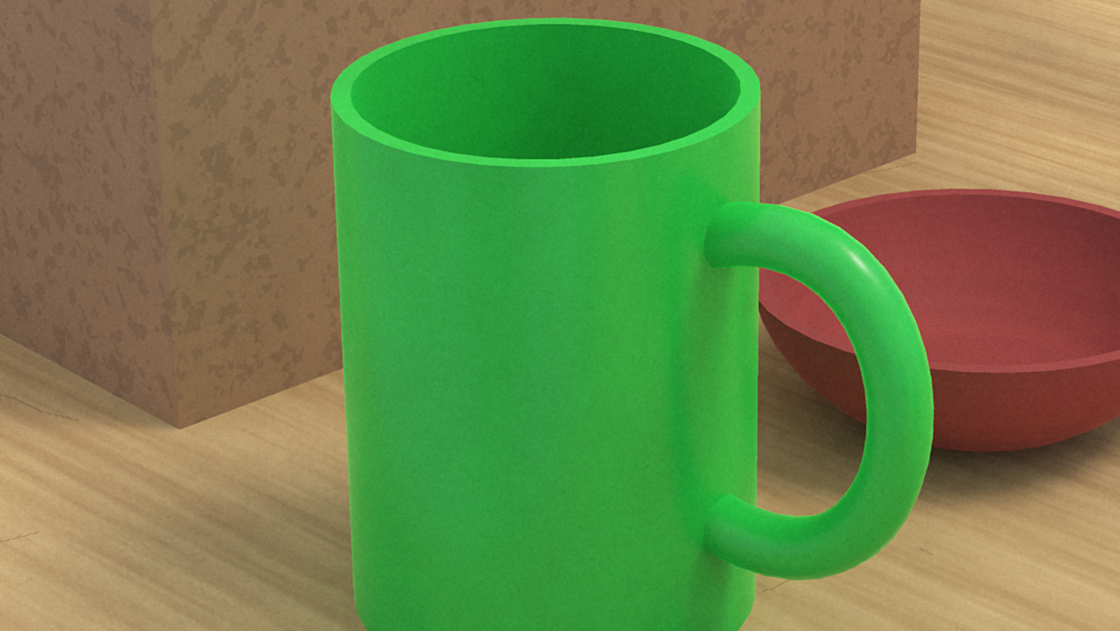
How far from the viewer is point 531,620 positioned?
0.515m

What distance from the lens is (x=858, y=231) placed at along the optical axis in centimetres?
63.2

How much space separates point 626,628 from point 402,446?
4.5cm

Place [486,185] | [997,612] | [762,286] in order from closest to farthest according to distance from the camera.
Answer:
[486,185] < [997,612] < [762,286]

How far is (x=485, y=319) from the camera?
0.496 meters

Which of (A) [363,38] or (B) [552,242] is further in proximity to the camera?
(A) [363,38]

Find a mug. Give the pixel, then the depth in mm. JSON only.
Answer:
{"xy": [584, 335], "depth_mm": 496}

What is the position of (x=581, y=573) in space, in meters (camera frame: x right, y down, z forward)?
(0.003, 0.040, 0.512)

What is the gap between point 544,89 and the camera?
0.547 meters

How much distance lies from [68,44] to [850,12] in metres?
0.182

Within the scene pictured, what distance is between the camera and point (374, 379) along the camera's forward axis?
20.23 inches

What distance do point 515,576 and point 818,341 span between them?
0.291ft

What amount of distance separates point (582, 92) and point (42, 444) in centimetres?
12.8

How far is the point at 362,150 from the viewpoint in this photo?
1.636 feet

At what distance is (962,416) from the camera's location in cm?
57.1

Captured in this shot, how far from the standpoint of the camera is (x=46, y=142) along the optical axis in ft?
2.015

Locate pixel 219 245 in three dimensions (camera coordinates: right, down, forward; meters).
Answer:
(-0.062, -0.013, 0.601)

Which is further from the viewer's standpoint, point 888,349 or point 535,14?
point 535,14
